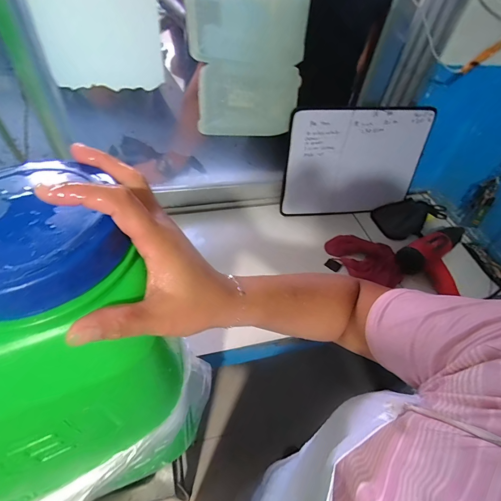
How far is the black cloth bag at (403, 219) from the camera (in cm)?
93.9
